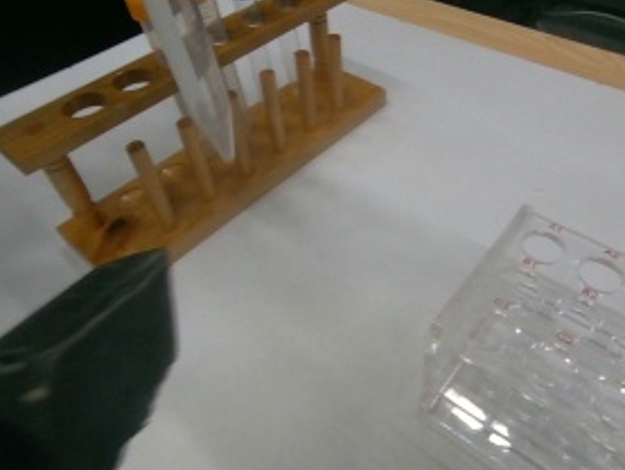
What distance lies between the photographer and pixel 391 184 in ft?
1.08

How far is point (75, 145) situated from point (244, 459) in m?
0.17

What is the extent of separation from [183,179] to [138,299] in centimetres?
26.3

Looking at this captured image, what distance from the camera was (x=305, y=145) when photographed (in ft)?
1.12

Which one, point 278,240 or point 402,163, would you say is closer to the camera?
point 278,240

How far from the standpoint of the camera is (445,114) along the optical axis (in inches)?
14.76

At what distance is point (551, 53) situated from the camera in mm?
458

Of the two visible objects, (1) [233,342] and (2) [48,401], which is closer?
(2) [48,401]

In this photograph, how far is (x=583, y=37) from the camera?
162.8 cm

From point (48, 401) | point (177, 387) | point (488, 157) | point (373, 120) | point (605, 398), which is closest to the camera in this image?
point (48, 401)

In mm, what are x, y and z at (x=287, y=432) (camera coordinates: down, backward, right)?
(90, -225, -11)

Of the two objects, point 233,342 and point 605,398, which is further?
point 233,342

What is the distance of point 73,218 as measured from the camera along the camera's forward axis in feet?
1.03

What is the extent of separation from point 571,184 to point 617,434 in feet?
0.61

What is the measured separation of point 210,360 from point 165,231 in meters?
0.09

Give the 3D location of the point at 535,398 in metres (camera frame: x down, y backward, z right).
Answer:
(0.055, -0.156, 0.074)

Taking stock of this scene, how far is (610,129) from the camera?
343 millimetres

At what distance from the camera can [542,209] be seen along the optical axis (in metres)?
0.30

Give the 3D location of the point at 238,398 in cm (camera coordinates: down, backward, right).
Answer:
(7.9, -23.8, -3.5)

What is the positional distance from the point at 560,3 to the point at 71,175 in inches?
81.32

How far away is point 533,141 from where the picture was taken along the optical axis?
34.4 cm

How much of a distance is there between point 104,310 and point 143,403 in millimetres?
18

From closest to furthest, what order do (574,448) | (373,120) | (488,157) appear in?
(574,448) < (488,157) < (373,120)
